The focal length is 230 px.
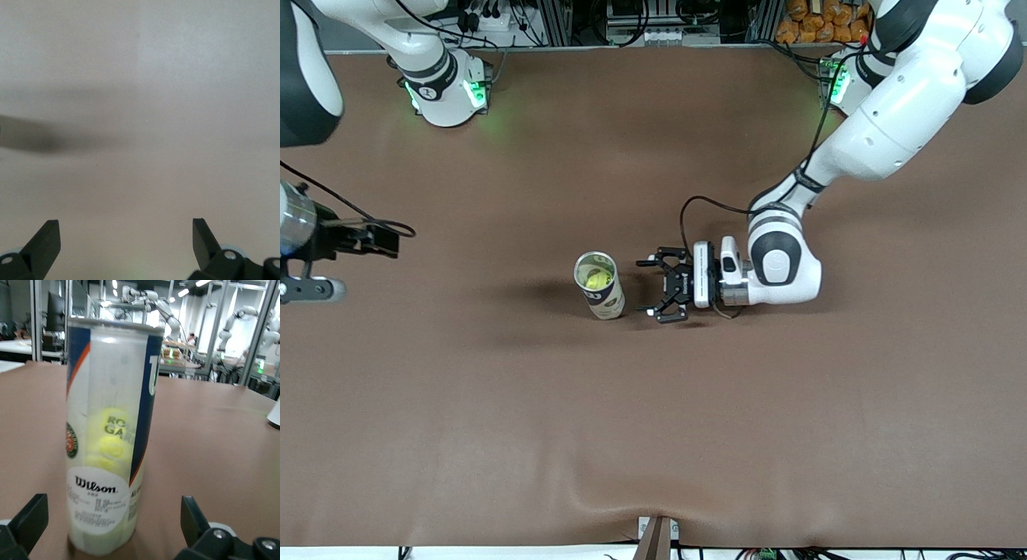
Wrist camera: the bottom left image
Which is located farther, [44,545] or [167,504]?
[167,504]

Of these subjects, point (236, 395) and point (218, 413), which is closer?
point (218, 413)

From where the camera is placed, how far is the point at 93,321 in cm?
14.4

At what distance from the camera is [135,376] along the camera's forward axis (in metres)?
0.158

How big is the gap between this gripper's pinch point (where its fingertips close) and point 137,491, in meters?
0.049

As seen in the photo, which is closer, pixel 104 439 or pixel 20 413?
pixel 104 439

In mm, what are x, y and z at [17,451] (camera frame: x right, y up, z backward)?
(-208, -53, -370)

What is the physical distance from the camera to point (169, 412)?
682mm

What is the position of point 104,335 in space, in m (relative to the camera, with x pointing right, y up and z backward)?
(-0.023, 0.055, -0.146)

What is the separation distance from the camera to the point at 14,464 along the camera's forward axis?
1.101ft

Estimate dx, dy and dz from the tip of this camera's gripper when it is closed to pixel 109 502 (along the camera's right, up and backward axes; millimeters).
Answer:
(-7, -6, -25)

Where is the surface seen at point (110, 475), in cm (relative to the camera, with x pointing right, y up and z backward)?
(-2.4, -4.5, -17.9)

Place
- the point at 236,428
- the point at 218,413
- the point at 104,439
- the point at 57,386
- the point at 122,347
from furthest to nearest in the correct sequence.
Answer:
1. the point at 57,386
2. the point at 218,413
3. the point at 236,428
4. the point at 104,439
5. the point at 122,347

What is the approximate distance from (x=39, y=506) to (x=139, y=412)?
92 millimetres

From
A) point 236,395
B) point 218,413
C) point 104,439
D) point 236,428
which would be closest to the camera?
point 104,439

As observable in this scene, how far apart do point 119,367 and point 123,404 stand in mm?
27

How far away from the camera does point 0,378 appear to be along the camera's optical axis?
0.806 metres

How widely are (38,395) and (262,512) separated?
631 millimetres

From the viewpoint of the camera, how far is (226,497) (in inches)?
13.18

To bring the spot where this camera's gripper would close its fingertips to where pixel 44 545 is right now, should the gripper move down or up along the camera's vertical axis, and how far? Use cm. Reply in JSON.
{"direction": "down", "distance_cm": 6.0}

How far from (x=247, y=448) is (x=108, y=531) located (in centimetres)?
40.7

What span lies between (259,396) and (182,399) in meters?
0.468

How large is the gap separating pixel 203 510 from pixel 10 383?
0.741 meters

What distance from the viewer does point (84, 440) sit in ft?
0.562

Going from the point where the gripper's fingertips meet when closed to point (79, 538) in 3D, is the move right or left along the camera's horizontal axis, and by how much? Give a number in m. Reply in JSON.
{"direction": "left", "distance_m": 0.039}

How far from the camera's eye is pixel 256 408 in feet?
2.838

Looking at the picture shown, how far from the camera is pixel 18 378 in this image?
0.829 meters
